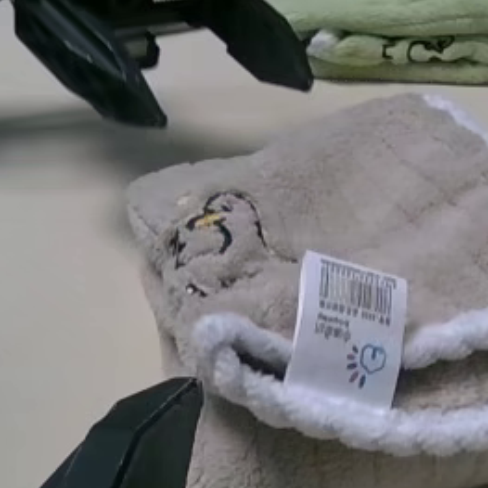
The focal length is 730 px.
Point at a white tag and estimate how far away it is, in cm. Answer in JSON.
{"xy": [347, 321], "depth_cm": 15.9}
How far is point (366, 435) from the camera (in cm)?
15.2
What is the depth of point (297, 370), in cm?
15.5
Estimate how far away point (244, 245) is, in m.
0.190
